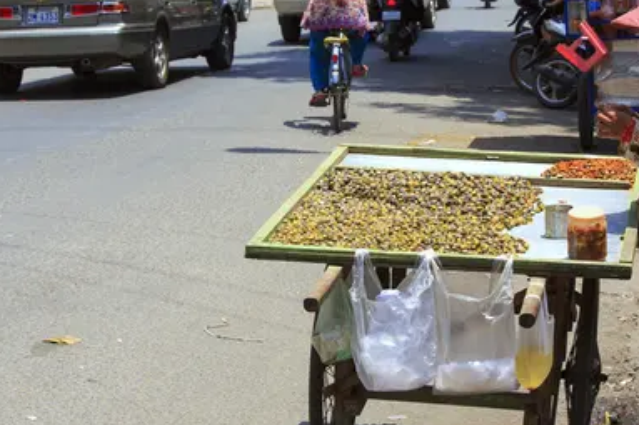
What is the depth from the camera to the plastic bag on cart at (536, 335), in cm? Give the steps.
Opposite edges: (541, 296), (541, 384)
Real size across the view ≈ 26.9 cm
Size in pixels = 384 − 296 = 88 px
Focal length ≈ 1470 px
Distance from the camera = focal length × real size / size in pixels = 1470 × 26.9 / 88 = 449.4 cm
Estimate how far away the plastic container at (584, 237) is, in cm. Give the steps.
Opposite edges: (587, 207), (587, 261)
Real size across the view ≈ 16.1 cm
Size in pixels = 261 − 207 = 54 px
Distance from the camera = focal length × real size / size in pixels = 1470 × 16.1 / 54 = 438.3 cm
